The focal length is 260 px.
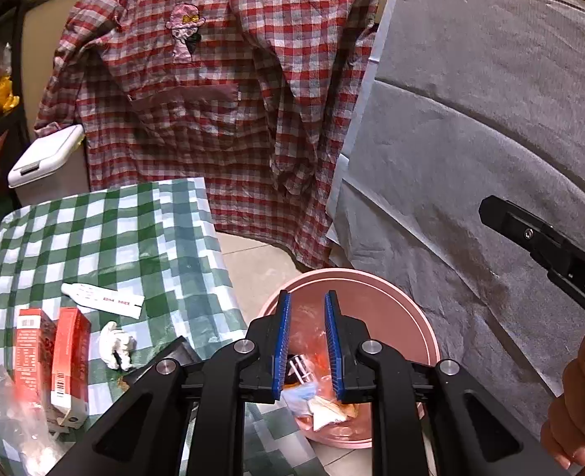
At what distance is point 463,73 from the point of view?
0.211 metres

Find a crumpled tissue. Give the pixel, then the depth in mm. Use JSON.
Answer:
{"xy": [115, 345], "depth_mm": 182}

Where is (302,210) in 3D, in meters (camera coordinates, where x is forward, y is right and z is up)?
(0.629, 0.025, 0.067)

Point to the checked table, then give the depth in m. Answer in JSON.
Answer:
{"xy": [100, 233], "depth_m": 0.290}

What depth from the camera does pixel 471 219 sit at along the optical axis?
256 mm

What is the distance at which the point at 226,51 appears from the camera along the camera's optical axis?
428 mm

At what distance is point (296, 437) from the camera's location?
0.569 feet

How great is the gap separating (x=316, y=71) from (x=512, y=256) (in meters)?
0.394

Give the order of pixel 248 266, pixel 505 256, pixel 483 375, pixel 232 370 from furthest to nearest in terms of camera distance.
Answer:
pixel 248 266 > pixel 483 375 > pixel 505 256 > pixel 232 370

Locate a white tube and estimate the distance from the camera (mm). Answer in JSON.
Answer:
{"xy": [102, 296], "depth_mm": 227}

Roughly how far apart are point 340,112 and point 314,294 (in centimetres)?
33.2

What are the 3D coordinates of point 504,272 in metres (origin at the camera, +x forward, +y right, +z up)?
(0.219, 0.245, -0.042)

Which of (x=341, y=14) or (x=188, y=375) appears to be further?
(x=341, y=14)

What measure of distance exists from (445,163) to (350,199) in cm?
20.0

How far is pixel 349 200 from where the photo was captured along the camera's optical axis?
0.454 m

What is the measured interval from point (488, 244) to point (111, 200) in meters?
0.542

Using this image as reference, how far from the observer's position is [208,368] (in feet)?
0.221

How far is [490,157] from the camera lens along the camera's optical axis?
215 mm

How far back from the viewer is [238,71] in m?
0.460

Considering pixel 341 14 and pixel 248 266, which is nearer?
pixel 341 14
